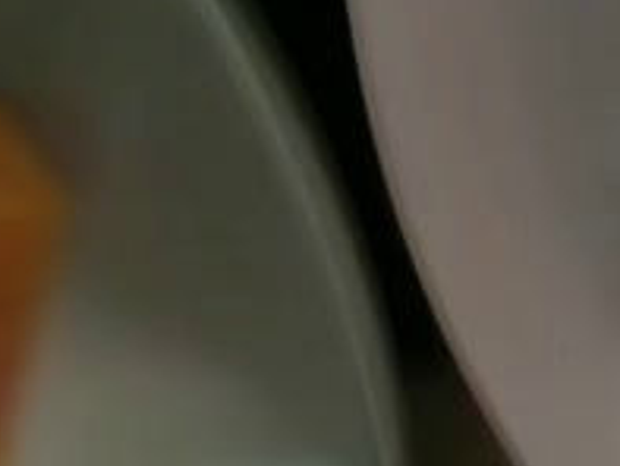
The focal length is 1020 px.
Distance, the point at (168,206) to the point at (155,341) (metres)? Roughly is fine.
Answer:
0.02
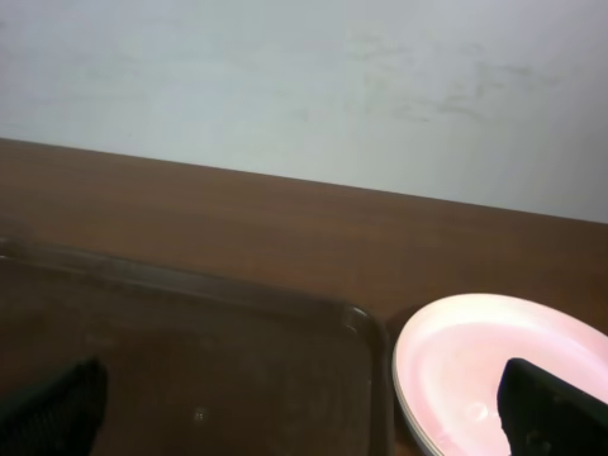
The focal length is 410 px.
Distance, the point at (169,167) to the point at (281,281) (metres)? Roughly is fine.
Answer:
0.32
